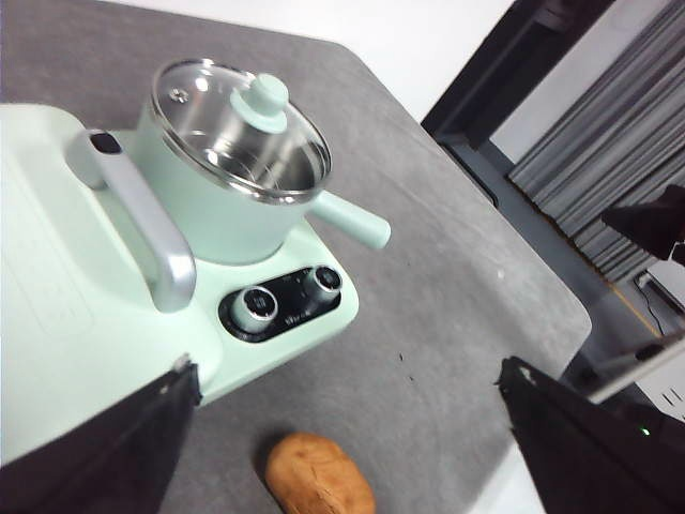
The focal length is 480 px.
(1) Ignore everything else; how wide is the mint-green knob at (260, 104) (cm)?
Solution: Probably around 4.4 centimetres.
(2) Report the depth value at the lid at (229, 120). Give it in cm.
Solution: 38.9 centimetres.
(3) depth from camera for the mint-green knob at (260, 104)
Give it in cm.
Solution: The camera is 37.8 centimetres from the mint-green knob at (260, 104).
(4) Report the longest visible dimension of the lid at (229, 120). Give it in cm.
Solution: Maybe 15.3 centimetres.
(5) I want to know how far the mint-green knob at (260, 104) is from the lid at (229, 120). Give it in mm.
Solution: Approximately 30 millimetres.
